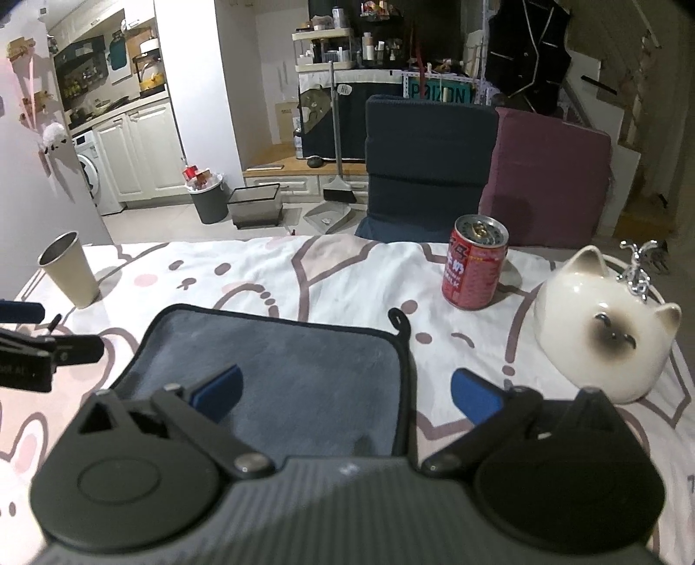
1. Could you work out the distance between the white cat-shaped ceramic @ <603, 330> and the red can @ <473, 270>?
Around 14.7 centimeters
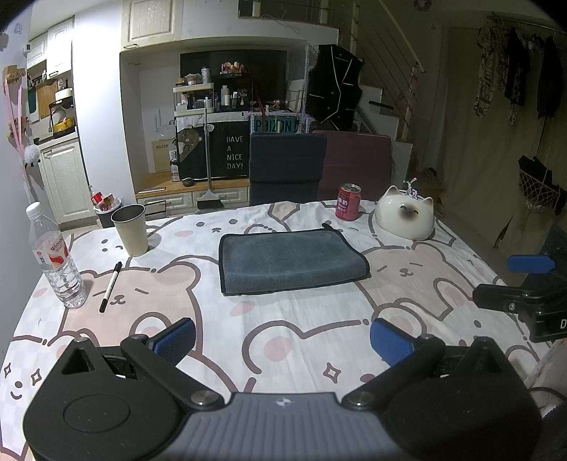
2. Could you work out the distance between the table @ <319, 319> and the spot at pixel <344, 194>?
Around 37.9 centimeters
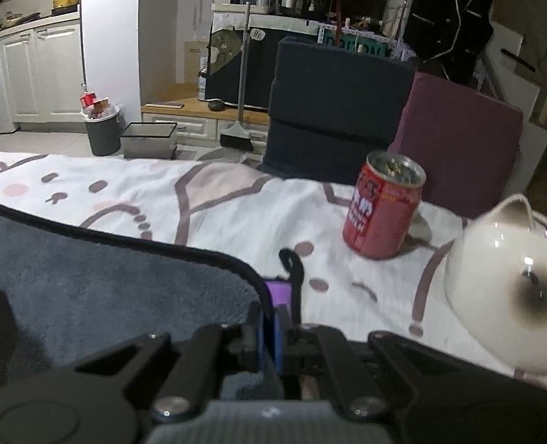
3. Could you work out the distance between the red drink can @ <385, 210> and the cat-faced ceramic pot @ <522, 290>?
Around 14.0 centimeters
